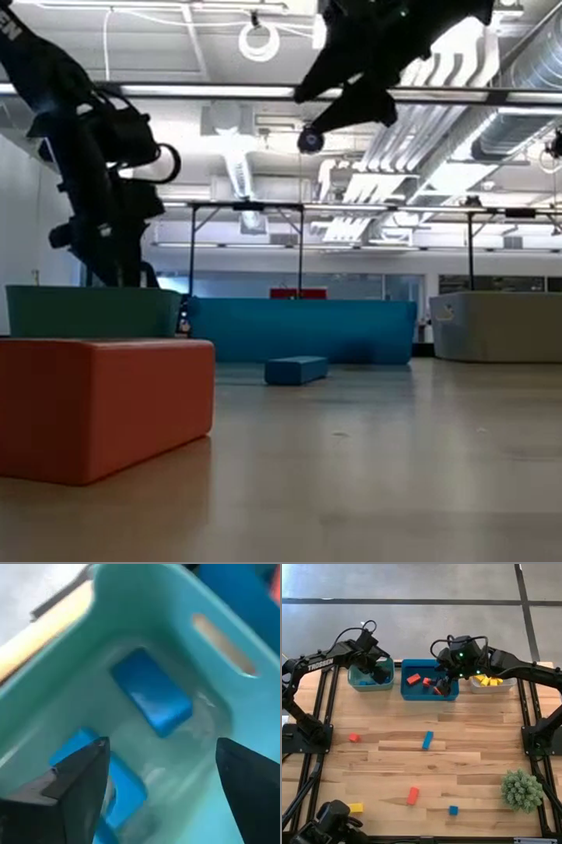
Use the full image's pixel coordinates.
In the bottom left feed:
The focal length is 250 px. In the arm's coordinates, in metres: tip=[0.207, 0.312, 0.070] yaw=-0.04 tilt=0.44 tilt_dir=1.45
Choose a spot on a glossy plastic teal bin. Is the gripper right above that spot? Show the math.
Glossy plastic teal bin: at (261, 681)
Spot straight below the gripper: (154, 741)
Error right in the picture ≈ 0.054 m
Error up in the picture ≈ 0.035 m
Picture right, in the arm's axes = (cos(yaw), sin(yaw)) = (cos(-0.04), sin(-0.04)) = (0.999, -0.040)
Picture up, in the arm's axes = (-sin(yaw), cos(yaw)) = (0.040, 0.999)
Move = error right · picture right + error up · picture up = 0.054 · (0.999, -0.040) + 0.035 · (0.040, 0.999) = (0.055, 0.033) m
Goal = tip + move = (0.207, 0.312) + (0.055, 0.033) = (0.262, 0.345) m
Length of the move = √(0.055² + 0.033²) = 0.064 m
Lined up (within 0.02 m)? 0.064 ≥ 0.02, so no
